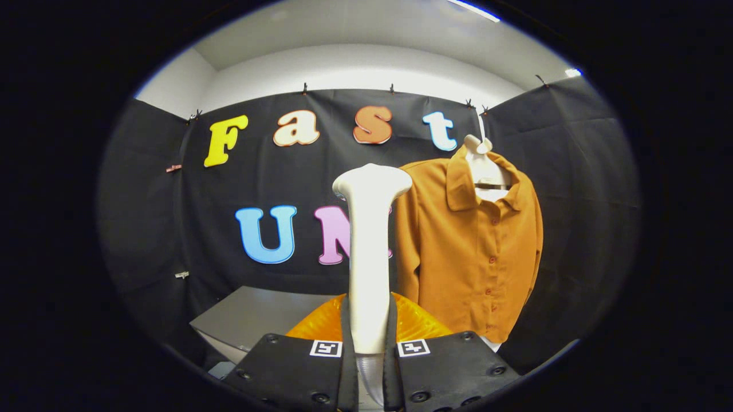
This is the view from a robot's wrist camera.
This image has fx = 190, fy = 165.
Not the pixel distance, the real one: how far is the white steamer located at 369,252 from the spot at pixel 351,153? Answer in millimetres. Just the number.
821
Not the pixel distance, the real one: how far is the spot at pixel 363,315 from the spot at pixel 485,195? Answer in millimetres. Just the number.
369
Not the pixel distance, the real one: how far is the spot at pixel 453,265 from the spot at pixel 489,235? Answer in millimetres. Just the number.
108
Not the pixel distance, the real one: how far is the spot at pixel 414,274 from the spot at pixel 495,125? Answer in millimetres. Just the number.
1247
Estimate the camera's range to the white steamer located at 369,252. Answer in millimetres. Just the number.
131
Determine whether the spot at pixel 351,153 is located at a distance greater than 400 millimetres from the camera.
yes
